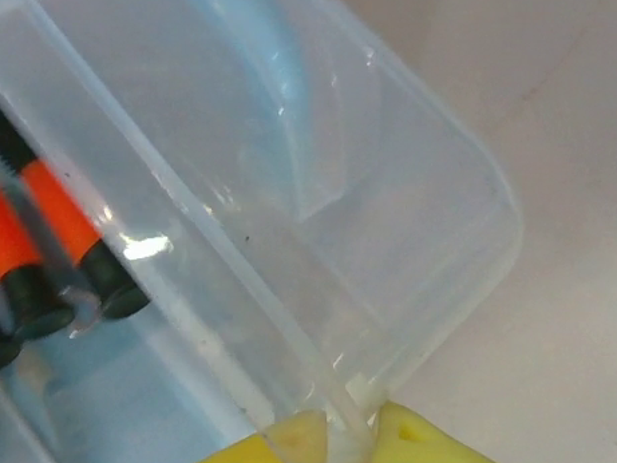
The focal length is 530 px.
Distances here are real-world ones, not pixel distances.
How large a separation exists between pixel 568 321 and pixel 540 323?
1.3cm

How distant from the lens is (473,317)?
25.6 centimetres

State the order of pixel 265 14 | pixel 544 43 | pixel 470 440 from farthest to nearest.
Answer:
pixel 265 14 > pixel 544 43 > pixel 470 440

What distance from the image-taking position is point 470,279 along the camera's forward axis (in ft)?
0.85

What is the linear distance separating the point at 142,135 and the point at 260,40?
0.09 meters

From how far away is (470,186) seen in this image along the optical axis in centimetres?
26.9

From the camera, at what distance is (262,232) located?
0.27m

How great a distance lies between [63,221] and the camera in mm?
150

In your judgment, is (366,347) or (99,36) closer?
(366,347)

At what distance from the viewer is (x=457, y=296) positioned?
259 mm

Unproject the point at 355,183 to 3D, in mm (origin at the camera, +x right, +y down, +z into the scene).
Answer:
(25, -24, 275)

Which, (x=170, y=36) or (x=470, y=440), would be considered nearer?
(x=470, y=440)

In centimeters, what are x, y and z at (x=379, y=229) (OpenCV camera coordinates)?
(3.6, -0.1, 26.7)

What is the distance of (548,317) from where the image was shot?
0.818 ft

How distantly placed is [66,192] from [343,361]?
0.477 ft

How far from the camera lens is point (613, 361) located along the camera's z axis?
240mm

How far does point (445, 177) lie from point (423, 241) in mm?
36

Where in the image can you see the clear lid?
(354, 192)
